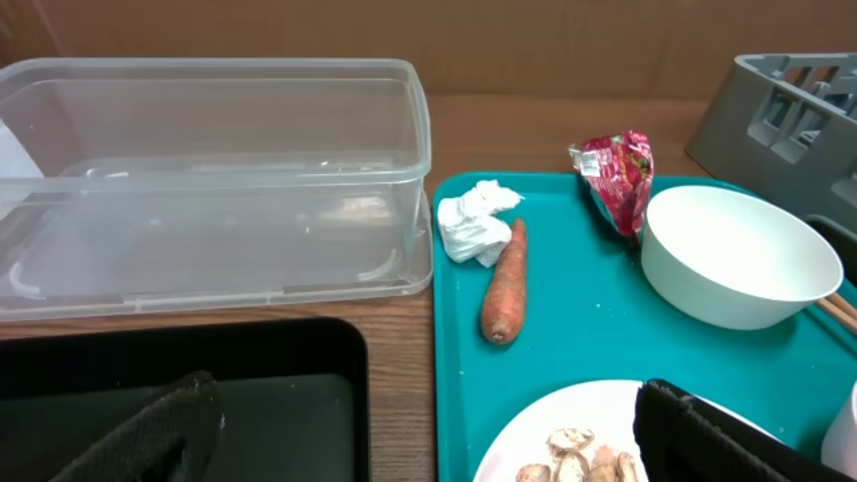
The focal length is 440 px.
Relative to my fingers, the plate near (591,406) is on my right.
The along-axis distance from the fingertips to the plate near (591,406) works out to 101 millimetres.
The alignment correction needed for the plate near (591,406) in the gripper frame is 88 millimetres right and 111 millimetres down.
